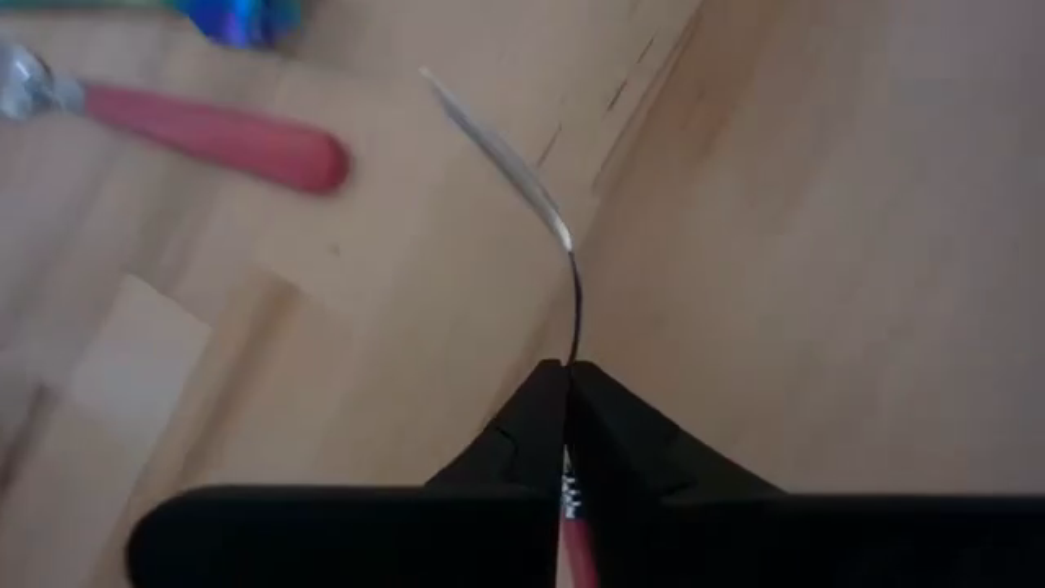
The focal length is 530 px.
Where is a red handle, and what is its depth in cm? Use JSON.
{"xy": [281, 149], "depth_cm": 16.2}
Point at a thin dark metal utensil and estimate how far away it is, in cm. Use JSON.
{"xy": [510, 162], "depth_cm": 15.3}
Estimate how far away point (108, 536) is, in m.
0.17
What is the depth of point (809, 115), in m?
0.14
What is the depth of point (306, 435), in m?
0.16
